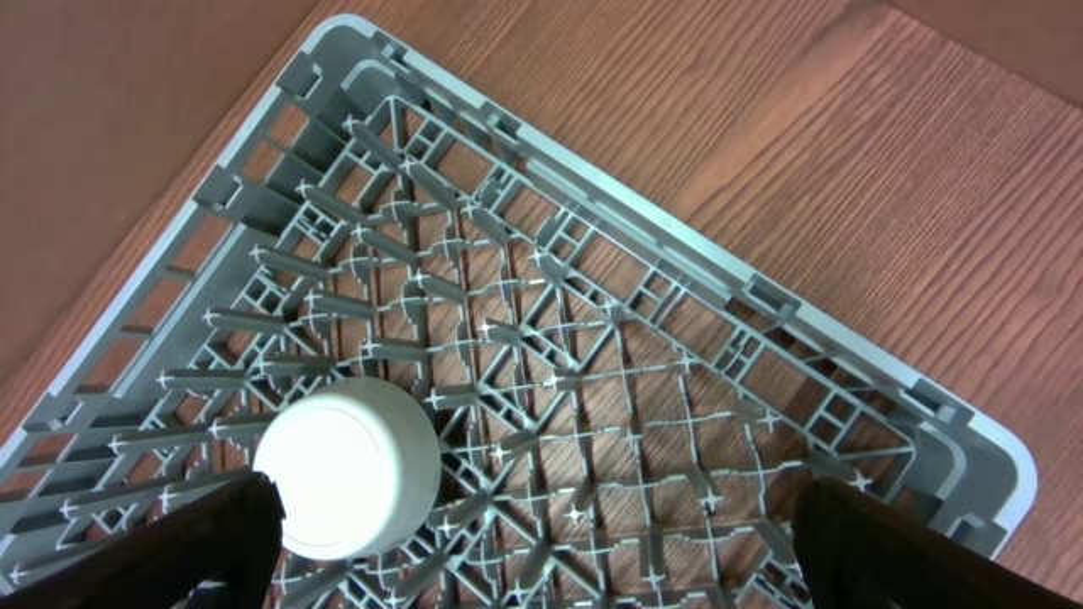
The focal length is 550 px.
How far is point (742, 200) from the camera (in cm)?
40.1
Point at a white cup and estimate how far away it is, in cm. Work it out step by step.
Location: (347, 454)
Edges: (320, 389), (382, 548)
Apparent size = sqrt((382 - 320)**2 + (548 - 389)**2) = 171 px
Physical size ~ 10.2 cm
Distance = focal length * physical size / apparent size = 550 * 10.2 / 171 = 32.8 cm
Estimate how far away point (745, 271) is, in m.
0.294
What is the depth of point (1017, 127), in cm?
37.4
